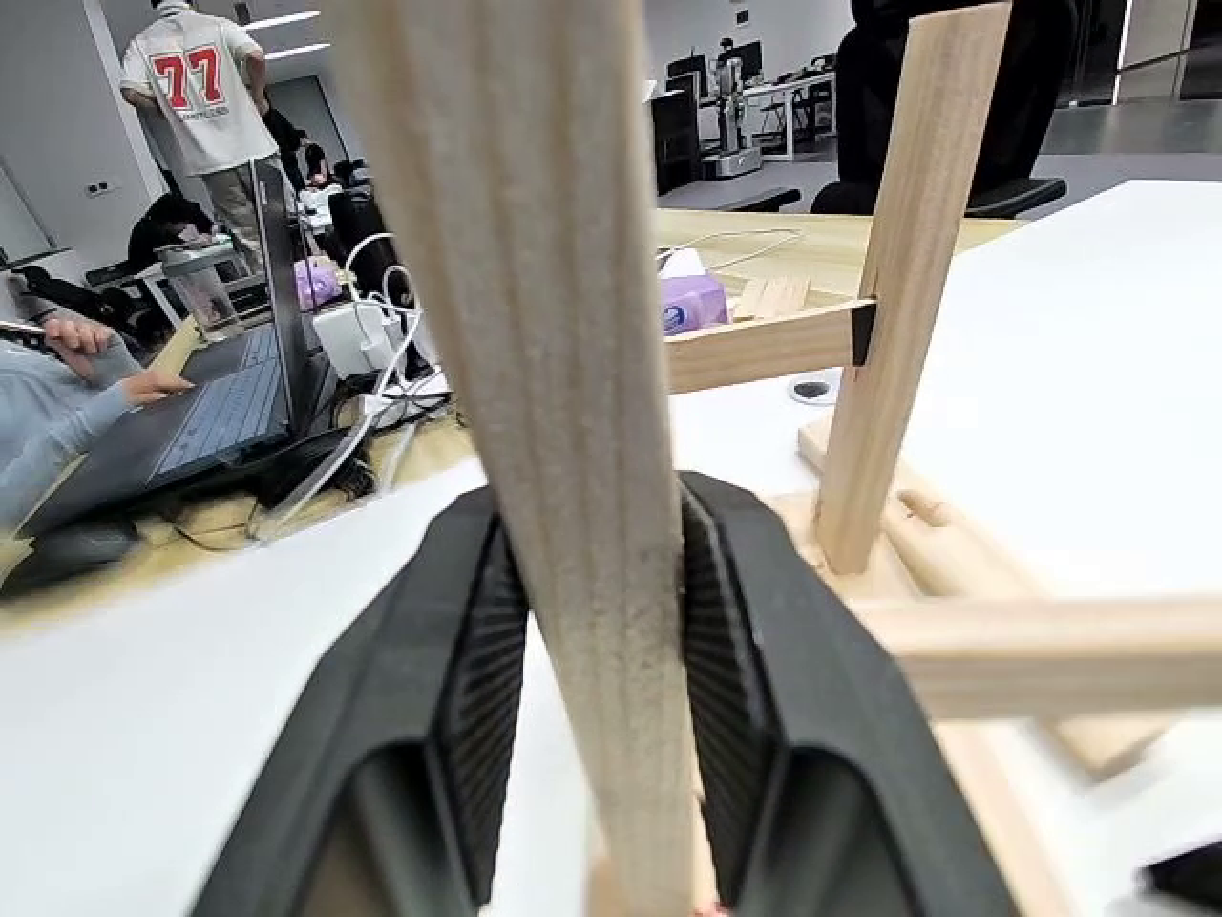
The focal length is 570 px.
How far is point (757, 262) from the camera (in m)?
0.713
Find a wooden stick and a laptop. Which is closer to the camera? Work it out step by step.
Wooden stick: at (951, 56), depth ≈ 16.5 cm
Laptop: at (252, 409), depth ≈ 54.5 cm
Depths: 16.5 < 54.5
Closer to the camera: wooden stick
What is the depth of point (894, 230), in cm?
19.5
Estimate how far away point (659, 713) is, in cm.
8.9
